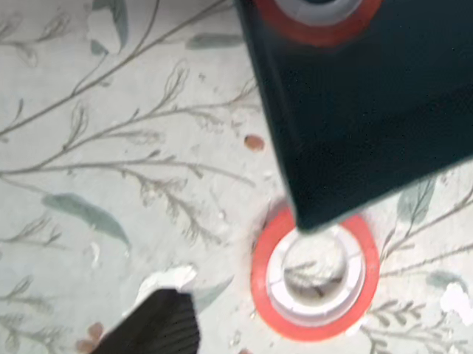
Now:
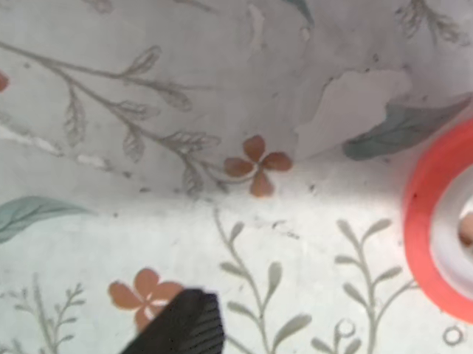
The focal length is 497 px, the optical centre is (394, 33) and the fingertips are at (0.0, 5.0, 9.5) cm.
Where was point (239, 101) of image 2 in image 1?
[85, 302]
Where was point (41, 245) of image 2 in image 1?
out of view
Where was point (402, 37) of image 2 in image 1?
[187, 247]
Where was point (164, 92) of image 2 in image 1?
[34, 304]
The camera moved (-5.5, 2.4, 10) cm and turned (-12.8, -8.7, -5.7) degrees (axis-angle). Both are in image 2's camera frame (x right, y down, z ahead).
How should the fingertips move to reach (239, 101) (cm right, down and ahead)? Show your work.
Match in image 1: (85, 302)
Lens distortion: small
Without the rotation = (85, 302) rotated by (12.8, 8.7, 5.7) degrees = (184, 135)
Parallax in x = 184 - 239 = -55 px
Pixels from centre = 184 - 394 = -210 px
Depth = (focal length · move right - pixels from centre · move ahead) / parallax = (497 · (-5.5) - (-210) · 10) / (-55) = (-2733.5 - (-2100)) / (-55) = -633.5 / (-55) = 11.5 cm
Right of the camera = (x - centre x) · depth / focal length = (239 - 394) · 11.5 / 497 = -3.6 cm
Down from the camera = (y - centre y) · depth / focal length = (101 - 33) · 11.5 / 497 = 1.6 cm
Offset = (right, down, depth) - fingertips = (-3.6, 1.6, 11.5) - (0.0, 5.0, 9.5) = (-3.6, -3.4, 2.0) cm
Between the fingers? no
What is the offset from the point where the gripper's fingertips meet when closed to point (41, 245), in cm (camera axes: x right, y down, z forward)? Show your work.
Match in image 1: out of view, so can't triangulate
Estimated depth ≈ 12.0 cm
Right of the camera ≈ -8.5 cm
Down from the camera ≈ 4.8 cm
Offset = (right, down, depth) - fingertips = (-8.5, 4.8, 12.0) - (0.0, 5.0, 9.5) = (-8.5, -0.2, 2.5) cm
Between the fingers? no
